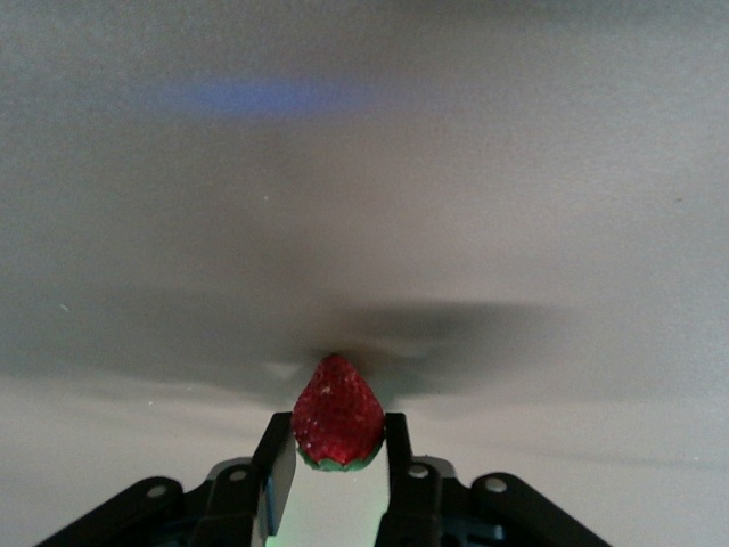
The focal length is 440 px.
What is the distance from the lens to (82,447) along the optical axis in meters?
0.216

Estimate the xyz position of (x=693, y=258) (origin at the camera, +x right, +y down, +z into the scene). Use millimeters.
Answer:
(81, -4, 108)

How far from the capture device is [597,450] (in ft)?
0.594

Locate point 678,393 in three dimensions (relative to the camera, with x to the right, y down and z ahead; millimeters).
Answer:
(106, 41, 149)

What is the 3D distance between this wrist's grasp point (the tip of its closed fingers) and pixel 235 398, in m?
0.044

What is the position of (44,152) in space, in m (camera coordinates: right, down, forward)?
(-0.074, -0.028, 0.100)

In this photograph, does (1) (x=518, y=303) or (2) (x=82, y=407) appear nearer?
(1) (x=518, y=303)

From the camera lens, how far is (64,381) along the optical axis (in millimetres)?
173

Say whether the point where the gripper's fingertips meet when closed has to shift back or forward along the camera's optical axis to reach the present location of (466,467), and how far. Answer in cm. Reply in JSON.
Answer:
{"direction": "forward", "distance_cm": 3.7}

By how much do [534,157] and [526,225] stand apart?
0.059 feet

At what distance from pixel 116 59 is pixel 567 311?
124mm

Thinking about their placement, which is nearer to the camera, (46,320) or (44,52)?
(44,52)

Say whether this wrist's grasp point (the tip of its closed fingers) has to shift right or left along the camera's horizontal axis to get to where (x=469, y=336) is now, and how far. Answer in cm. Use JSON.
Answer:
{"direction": "right", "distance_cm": 4.2}

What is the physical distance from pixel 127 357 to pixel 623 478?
0.215 m

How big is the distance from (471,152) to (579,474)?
0.570ft

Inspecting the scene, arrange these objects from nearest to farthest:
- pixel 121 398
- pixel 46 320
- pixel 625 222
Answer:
pixel 625 222
pixel 46 320
pixel 121 398

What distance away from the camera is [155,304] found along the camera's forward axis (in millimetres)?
136

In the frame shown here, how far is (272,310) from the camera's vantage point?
134 mm

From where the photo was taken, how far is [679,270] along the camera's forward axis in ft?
0.365

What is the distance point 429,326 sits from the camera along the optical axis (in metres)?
0.133

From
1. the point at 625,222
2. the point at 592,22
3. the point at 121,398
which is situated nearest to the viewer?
the point at 592,22

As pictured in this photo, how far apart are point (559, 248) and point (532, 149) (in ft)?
0.098

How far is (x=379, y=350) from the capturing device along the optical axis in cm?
14.4

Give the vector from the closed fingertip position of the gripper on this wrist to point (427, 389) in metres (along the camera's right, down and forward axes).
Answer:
(0.032, -0.019, -0.006)

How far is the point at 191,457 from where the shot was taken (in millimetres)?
214

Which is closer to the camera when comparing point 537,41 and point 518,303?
point 537,41

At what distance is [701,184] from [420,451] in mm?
146
